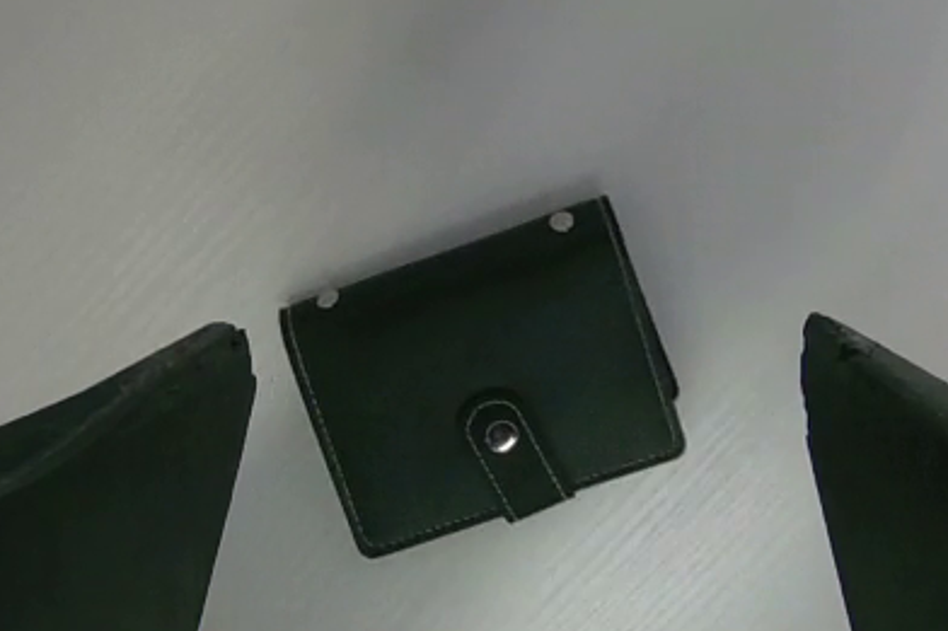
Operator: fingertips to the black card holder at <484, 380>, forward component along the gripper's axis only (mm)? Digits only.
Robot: 63
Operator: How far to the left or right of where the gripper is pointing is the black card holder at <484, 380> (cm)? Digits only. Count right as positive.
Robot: -1.1
